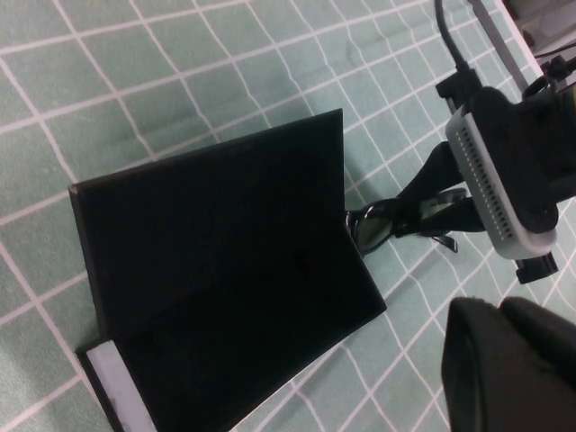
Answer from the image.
Which one is less deep in the scene, pixel (x=531, y=196) or pixel (x=390, y=368)?
Answer:
pixel (x=531, y=196)
Compute the depth of pixel (x=341, y=102) in camera coordinates. (Unit: cm)
Answer:
41.4 cm
Give me the depth of pixel (x=121, y=88). (Unit: cm)
Answer:
30.6 cm
What is the depth value of pixel (x=388, y=106)? (Unit: cm)
Answer:
44.7 cm
Depth reading at pixel (x=351, y=128)? (Unit: cm)
Answer:
41.0 cm
